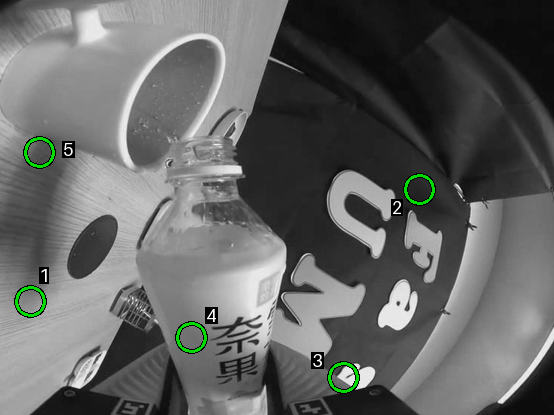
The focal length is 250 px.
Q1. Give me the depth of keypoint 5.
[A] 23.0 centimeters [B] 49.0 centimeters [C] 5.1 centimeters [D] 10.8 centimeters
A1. [D]

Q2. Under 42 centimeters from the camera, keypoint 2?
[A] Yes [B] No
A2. [B]

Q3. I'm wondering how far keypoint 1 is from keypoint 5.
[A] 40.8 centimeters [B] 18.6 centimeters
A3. [B]

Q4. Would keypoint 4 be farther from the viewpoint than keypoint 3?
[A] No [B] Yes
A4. [A]

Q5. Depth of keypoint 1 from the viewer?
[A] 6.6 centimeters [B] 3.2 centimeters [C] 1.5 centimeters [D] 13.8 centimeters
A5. [D]

